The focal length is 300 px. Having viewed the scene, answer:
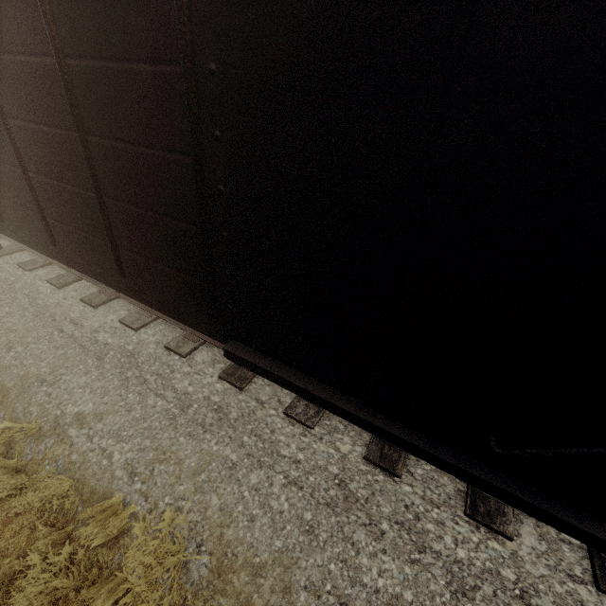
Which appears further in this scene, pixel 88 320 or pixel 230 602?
pixel 88 320

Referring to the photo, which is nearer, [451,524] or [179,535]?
[179,535]

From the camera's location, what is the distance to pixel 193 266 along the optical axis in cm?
267

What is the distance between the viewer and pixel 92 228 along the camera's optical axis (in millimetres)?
3227

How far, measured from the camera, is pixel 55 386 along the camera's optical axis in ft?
12.9

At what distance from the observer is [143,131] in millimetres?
2229

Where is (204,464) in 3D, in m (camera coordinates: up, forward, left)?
(-1.74, 3.27, 1.07)

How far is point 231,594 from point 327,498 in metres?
1.09

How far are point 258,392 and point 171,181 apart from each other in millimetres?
2675

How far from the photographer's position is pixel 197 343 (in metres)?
4.52

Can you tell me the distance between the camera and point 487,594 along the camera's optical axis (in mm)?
2533

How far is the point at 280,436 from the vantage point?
3.47 metres

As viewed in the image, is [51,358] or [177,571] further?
[51,358]

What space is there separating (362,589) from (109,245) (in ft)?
13.1

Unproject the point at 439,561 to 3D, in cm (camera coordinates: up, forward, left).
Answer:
(-230, 269, -121)

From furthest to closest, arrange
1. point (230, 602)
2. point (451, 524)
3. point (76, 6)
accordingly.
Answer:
point (451, 524)
point (230, 602)
point (76, 6)

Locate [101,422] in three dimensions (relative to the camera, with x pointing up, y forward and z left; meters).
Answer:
(-1.42, 3.58, 2.38)

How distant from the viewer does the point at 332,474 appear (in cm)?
318

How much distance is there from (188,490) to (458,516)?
8.72 feet

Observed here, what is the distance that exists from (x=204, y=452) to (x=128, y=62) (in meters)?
3.54

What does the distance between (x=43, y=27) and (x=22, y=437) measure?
409cm

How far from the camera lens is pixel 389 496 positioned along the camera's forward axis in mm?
3027

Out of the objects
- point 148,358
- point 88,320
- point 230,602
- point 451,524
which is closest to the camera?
point 230,602
